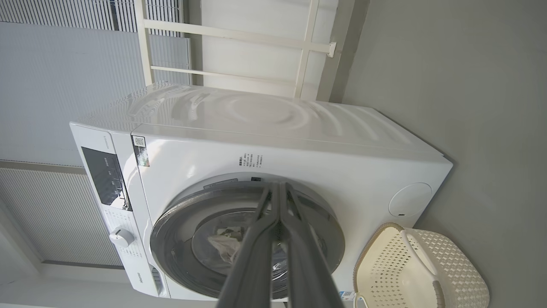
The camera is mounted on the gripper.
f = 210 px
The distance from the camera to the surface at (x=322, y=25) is 103.0 cm.
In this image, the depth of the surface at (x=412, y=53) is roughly 61.5 cm.
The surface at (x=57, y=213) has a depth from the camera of 123.3 cm.
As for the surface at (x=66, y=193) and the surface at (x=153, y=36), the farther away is the surface at (x=66, y=193).
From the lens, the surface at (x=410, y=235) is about 37.9 cm away.
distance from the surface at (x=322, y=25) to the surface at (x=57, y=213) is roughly 188.0 cm
